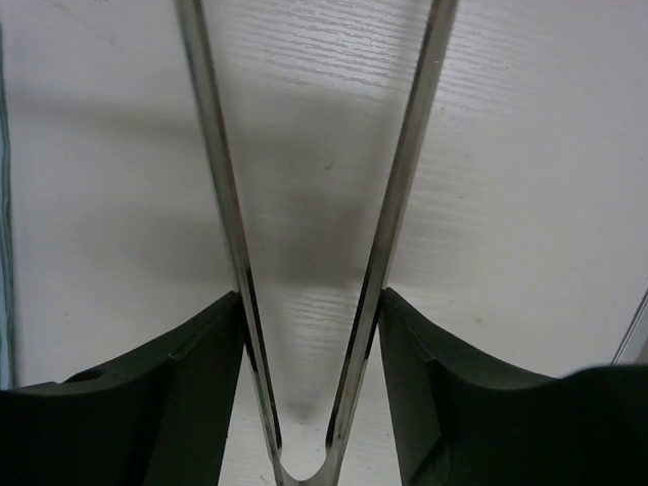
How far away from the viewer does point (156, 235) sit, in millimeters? About 158 millimeters from the camera.
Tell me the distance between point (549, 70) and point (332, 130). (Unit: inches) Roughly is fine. roughly 3 inches
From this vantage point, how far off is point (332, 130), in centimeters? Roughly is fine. Close to 15 centimeters.
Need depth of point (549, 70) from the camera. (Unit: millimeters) It's about 138 millimeters away.
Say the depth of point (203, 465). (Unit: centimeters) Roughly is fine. Approximately 10 centimeters.
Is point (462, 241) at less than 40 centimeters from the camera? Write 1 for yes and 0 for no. 1
